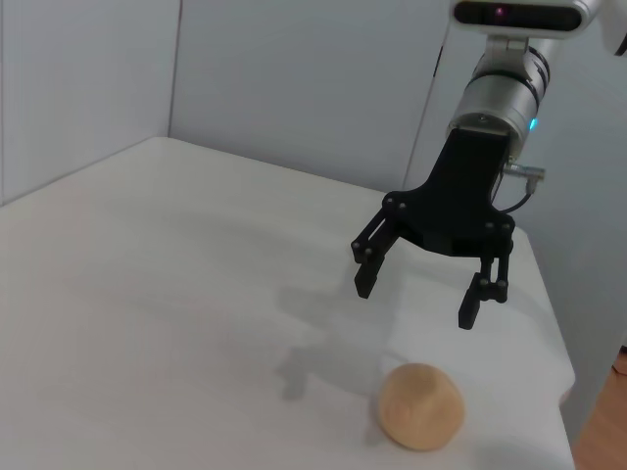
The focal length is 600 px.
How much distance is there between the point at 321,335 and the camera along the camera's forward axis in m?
0.525

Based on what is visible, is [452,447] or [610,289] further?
[610,289]

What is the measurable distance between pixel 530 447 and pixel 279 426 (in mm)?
190

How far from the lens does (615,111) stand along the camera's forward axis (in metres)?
0.824

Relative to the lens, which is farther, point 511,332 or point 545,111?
point 545,111

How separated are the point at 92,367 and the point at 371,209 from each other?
499 millimetres

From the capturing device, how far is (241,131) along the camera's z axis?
93.8cm

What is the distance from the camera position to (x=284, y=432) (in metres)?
0.407

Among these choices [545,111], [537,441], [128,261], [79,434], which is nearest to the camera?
[79,434]

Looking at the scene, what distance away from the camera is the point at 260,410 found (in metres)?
0.421

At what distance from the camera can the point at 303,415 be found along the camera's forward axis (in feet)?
1.398

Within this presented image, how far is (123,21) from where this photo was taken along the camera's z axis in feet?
2.432

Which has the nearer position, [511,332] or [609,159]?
[511,332]

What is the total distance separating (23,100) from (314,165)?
0.449m

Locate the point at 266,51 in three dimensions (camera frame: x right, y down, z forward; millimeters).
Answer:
(-59, -276, 886)

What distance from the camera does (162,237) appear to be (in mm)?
629

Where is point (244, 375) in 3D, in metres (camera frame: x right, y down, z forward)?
(-0.047, 0.105, 0.452)

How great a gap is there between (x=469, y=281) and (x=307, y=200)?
0.249 metres

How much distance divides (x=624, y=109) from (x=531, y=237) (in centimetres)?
21.8

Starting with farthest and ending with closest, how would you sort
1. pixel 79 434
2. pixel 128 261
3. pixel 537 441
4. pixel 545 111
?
pixel 545 111
pixel 128 261
pixel 537 441
pixel 79 434

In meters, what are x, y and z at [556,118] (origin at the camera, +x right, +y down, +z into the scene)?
(0.350, -0.166, 0.843)

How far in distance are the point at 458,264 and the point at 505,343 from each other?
0.161 m

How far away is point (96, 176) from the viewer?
73.7 cm
